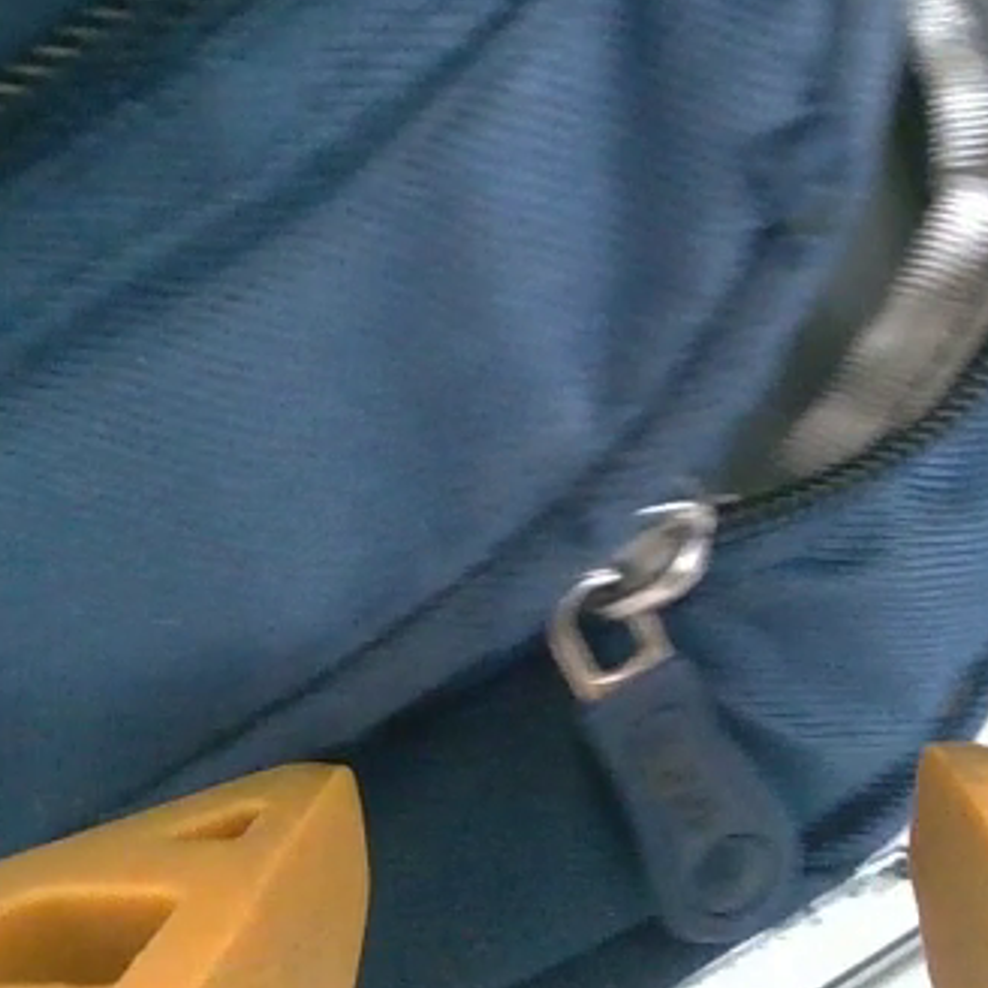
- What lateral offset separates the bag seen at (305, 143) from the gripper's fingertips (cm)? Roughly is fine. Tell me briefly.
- Around 2cm to the left.
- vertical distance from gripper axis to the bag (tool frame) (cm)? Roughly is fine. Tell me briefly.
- You need 5cm up.
